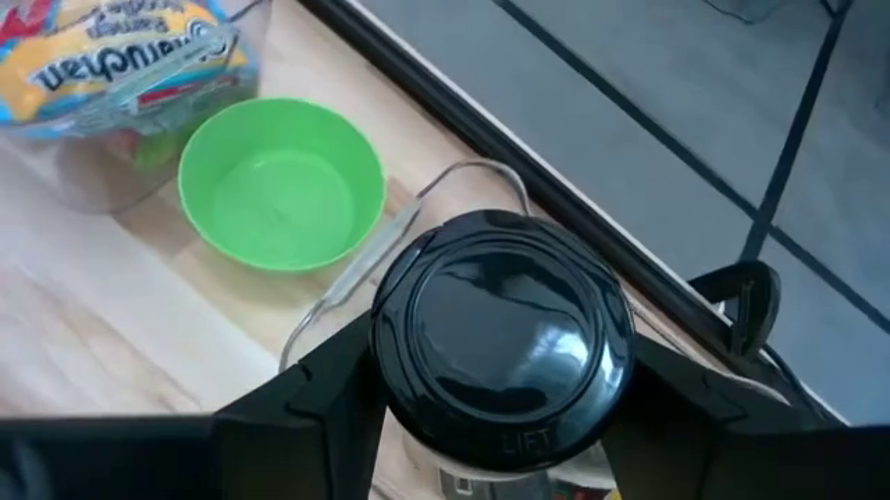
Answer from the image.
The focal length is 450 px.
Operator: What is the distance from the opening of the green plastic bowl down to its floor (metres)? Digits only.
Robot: 0.044
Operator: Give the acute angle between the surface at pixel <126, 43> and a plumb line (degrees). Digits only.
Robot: 63
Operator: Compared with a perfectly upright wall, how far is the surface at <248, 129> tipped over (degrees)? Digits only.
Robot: 15
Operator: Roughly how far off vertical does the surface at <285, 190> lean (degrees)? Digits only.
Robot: 89
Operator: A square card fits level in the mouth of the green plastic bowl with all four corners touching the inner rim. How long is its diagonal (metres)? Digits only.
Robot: 0.111
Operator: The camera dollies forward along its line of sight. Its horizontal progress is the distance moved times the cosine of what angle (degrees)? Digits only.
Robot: 61
